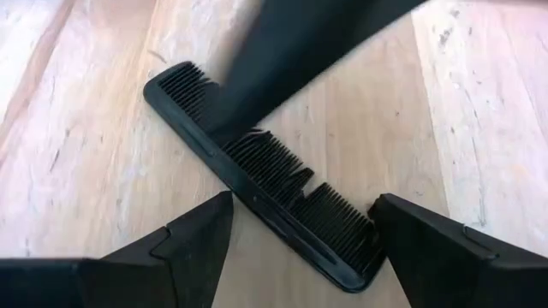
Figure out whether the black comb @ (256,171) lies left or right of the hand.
left
